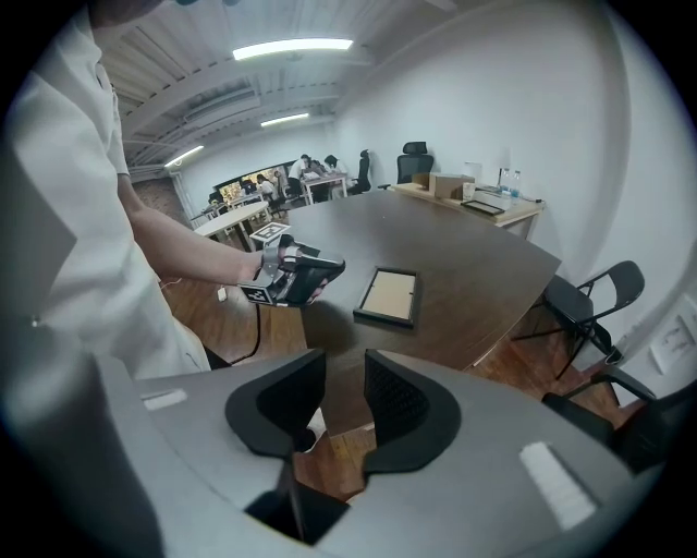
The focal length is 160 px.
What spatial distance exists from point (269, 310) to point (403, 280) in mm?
1127

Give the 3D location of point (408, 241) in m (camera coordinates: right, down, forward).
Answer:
(0.176, -0.104, 0.457)

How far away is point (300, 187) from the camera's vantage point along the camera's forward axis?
2.86 metres

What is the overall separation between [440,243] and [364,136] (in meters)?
3.09

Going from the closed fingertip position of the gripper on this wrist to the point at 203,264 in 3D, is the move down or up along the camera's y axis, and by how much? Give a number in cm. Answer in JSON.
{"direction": "up", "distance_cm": 7.4}

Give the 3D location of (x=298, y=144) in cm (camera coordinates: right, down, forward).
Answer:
(-125.6, -336.8, 342.0)

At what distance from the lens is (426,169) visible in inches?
60.53

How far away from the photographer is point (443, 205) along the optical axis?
0.72m

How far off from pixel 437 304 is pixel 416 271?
0.09 m

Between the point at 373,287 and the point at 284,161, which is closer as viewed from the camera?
the point at 373,287

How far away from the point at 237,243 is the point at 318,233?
267.0 centimetres

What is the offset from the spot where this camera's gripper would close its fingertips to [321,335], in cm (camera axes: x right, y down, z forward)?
(-3.5, 3.8, 14.3)

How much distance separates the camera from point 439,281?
12.19 inches

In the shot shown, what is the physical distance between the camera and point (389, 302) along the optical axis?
283 mm

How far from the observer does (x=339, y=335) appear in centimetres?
24.7

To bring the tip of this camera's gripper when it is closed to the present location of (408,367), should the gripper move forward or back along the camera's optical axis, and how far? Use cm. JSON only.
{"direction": "back", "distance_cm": 2.7}

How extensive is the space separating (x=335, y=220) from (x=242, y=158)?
175.91 inches

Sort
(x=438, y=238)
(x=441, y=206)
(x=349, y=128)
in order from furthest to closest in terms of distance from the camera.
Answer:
(x=349, y=128) → (x=441, y=206) → (x=438, y=238)

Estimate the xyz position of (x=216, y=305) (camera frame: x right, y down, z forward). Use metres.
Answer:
(-1.225, 0.265, 1.275)

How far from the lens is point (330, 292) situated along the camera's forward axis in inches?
12.75

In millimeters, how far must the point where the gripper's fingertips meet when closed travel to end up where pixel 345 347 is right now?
132

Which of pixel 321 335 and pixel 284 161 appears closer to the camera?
pixel 321 335

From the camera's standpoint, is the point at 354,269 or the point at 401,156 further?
the point at 401,156

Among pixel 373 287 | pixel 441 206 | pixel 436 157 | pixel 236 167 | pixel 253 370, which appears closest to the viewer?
pixel 253 370

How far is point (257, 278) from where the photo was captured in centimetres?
24.1

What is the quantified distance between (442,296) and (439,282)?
0.134ft

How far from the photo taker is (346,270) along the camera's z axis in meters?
0.38
